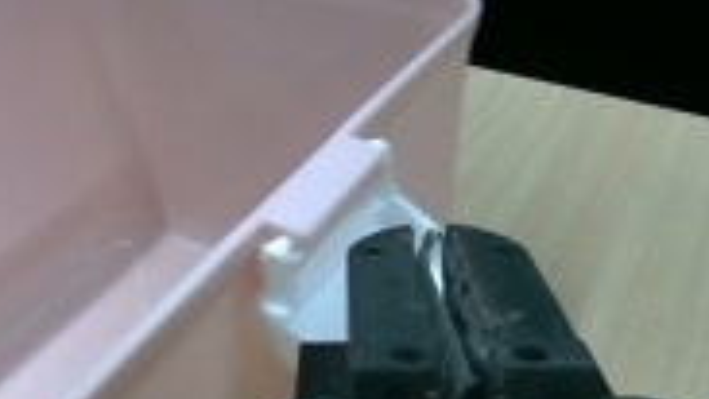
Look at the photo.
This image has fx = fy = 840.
* **depth diff the point at (203, 226) - the latch at (319, 245):** 7.8 inches.
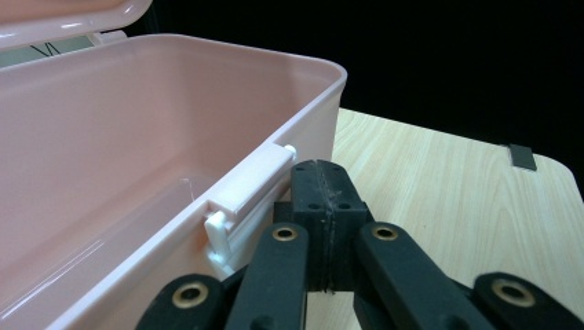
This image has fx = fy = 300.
* **depth diff the point at (555, 171) - the small clasp at (248, 200):** 9.2 inches.
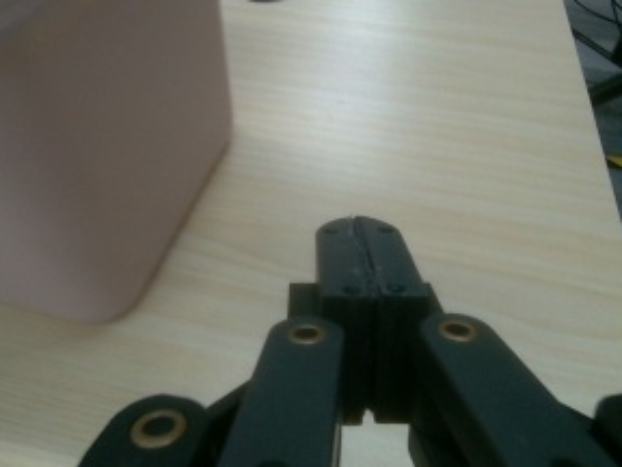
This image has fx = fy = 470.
* **depth diff the point at (201, 78) - the point at (316, 359):** 5.9 inches.
